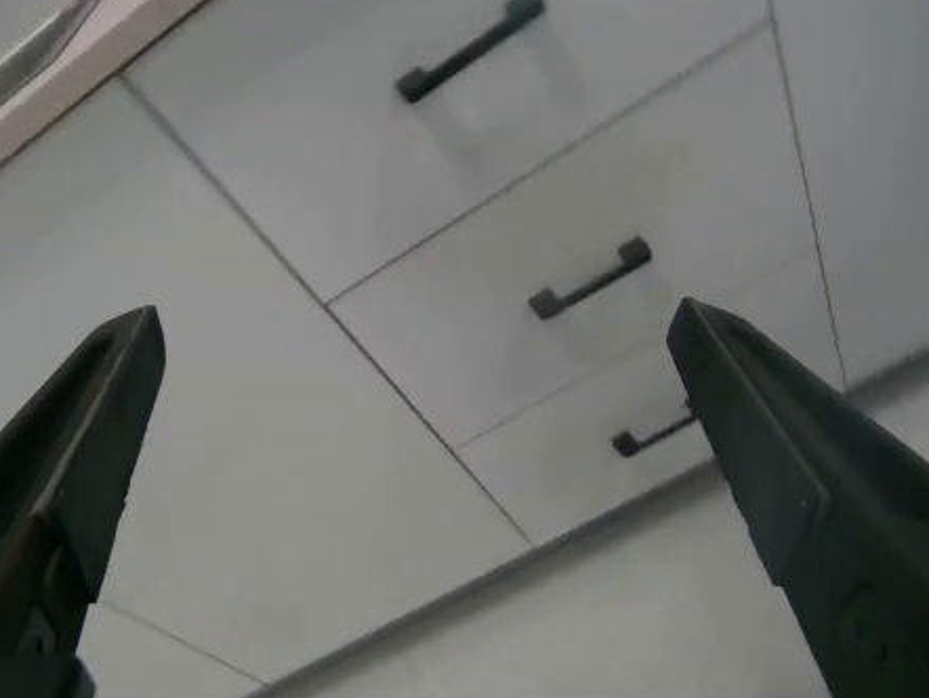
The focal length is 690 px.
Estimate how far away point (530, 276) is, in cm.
55.5
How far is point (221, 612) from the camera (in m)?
0.742
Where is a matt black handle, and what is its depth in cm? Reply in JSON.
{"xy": [627, 444], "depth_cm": 68.8}
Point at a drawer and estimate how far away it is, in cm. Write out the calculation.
Pixel: (682, 179)
Opposite edges: (399, 381), (792, 137)
Apparent size = √((792 - 399)² + (381 - 137)²) = 463 px
Real size ≈ 36.4 cm
Depth = focal length · real size / apparent size = 690 · 36.4 / 463 = 54.2 cm
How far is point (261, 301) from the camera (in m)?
0.527
